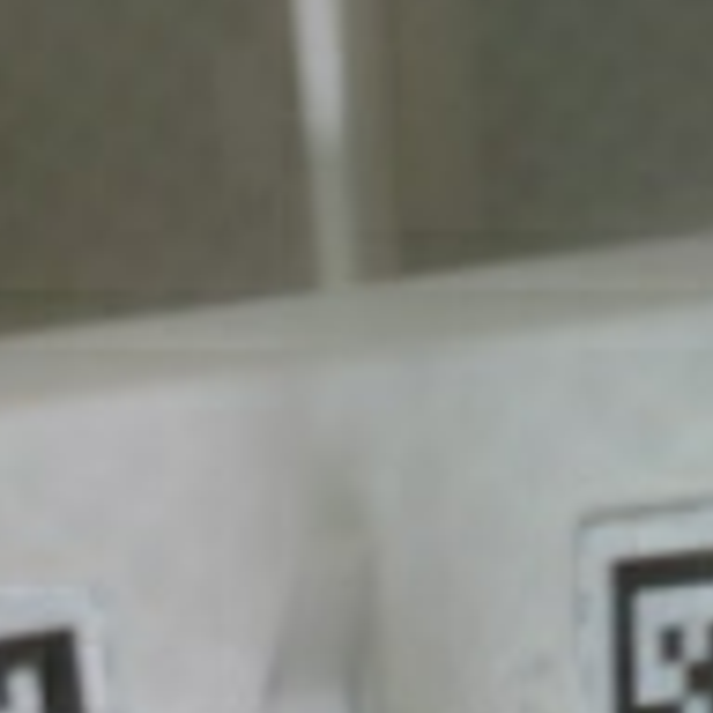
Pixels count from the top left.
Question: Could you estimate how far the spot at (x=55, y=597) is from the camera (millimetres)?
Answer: 124 millimetres

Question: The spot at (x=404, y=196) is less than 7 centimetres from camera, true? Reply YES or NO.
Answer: NO

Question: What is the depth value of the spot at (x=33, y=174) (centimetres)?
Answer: 17.2 centimetres

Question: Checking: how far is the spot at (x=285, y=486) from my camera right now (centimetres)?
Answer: 11.8 centimetres

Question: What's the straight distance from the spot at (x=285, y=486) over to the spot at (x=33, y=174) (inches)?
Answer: 2.7 inches

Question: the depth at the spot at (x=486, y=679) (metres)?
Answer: 0.120 metres

